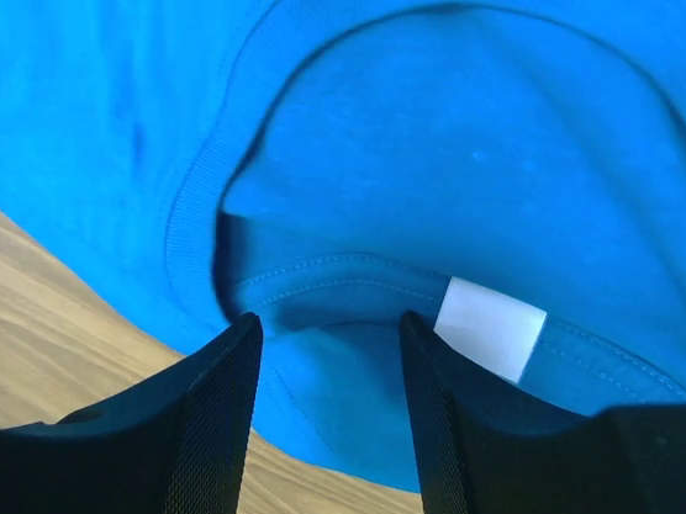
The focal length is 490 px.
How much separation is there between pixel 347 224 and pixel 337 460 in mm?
87

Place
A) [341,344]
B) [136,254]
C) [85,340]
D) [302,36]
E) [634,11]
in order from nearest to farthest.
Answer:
[634,11]
[302,36]
[341,344]
[136,254]
[85,340]

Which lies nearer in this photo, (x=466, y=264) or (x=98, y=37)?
(x=466, y=264)

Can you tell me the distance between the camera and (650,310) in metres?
0.121

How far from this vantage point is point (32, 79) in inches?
6.93

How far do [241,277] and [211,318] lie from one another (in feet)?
0.068

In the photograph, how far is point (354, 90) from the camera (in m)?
0.130

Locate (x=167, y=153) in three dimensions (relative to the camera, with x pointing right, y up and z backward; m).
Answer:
(-0.057, 0.034, -0.159)

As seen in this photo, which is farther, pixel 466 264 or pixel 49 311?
pixel 49 311

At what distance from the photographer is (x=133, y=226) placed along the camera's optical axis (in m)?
0.175

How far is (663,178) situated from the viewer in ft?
0.362

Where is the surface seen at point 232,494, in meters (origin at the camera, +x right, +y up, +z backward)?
(-0.025, -0.054, -0.109)

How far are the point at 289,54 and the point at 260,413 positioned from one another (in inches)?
4.86

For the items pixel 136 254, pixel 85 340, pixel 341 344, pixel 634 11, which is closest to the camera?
pixel 634 11

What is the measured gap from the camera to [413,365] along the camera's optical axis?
0.390 feet

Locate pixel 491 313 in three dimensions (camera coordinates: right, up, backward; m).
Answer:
(0.040, -0.015, -0.129)

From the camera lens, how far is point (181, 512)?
78mm

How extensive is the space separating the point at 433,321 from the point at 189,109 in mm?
98

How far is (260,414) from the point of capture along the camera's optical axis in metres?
0.180

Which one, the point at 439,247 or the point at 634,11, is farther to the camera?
the point at 439,247

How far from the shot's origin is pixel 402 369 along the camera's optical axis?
0.141 meters

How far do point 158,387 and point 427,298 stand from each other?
0.078 metres

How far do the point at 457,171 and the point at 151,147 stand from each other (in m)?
0.102
